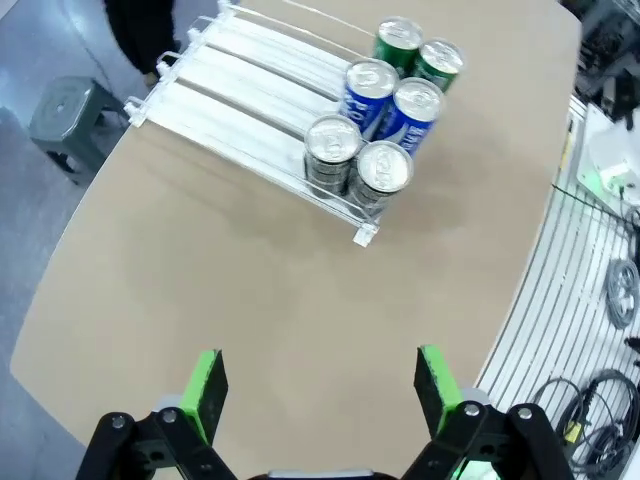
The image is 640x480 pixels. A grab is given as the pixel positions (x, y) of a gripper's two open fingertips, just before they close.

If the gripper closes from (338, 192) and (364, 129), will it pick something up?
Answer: Yes

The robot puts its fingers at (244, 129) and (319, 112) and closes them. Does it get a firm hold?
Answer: No

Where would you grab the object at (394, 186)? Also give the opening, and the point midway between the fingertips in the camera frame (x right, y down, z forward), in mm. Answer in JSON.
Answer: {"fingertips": [[287, 143], [363, 127]], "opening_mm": 82, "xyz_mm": [4, -112, 363]}

